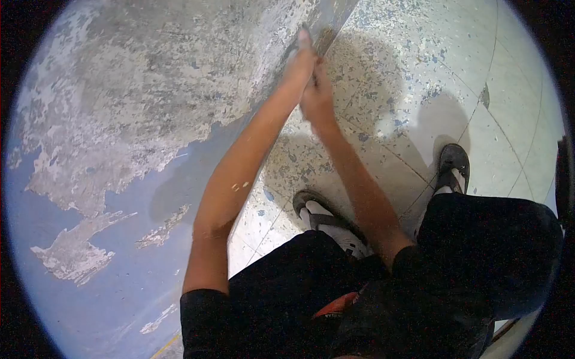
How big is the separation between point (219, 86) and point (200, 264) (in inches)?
9.87

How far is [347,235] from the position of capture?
19.31 inches

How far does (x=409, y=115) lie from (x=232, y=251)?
87.0cm

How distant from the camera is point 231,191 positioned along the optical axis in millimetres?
249

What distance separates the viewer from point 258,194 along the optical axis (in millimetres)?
631

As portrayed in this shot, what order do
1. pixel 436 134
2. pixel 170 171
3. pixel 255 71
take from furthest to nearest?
pixel 436 134 → pixel 255 71 → pixel 170 171

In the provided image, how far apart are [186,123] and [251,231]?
55.8cm

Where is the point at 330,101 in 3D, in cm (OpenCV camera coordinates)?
(7.1, -13.8, 28.5)

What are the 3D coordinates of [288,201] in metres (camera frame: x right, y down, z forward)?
(0.000, 0.057, 0.589)

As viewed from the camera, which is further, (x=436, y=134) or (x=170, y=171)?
(x=436, y=134)

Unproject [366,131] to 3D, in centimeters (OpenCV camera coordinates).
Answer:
(19.7, -13.3, 42.8)

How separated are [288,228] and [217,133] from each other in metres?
0.422

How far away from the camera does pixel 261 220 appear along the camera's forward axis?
26.02 inches

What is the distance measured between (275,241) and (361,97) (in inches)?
21.95

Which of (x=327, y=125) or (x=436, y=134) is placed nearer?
(x=327, y=125)

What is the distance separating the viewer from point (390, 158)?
0.419 meters

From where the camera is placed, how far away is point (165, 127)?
0.620 feet

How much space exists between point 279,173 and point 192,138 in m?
0.347

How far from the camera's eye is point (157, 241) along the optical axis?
30.0 cm

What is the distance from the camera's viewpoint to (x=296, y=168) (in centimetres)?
54.2

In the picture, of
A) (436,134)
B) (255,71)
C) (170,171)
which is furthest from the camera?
(436,134)

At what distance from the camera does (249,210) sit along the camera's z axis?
2.210ft
